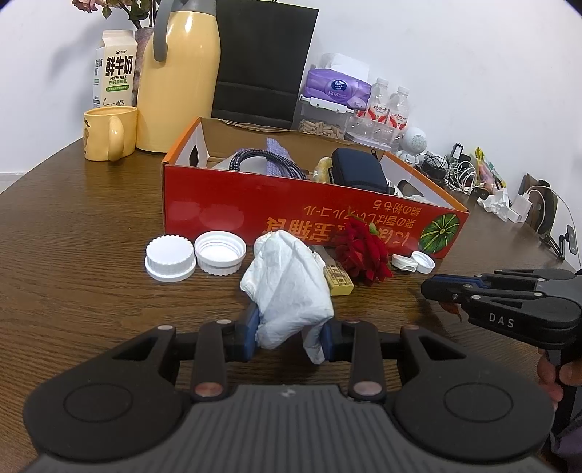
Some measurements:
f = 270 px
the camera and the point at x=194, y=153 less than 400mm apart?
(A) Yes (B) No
A
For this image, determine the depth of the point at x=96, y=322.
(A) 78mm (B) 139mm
B
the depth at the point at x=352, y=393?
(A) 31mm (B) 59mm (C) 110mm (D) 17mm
B
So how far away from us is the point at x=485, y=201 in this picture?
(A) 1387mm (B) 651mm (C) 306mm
B
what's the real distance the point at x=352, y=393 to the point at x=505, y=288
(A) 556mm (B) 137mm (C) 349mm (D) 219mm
D
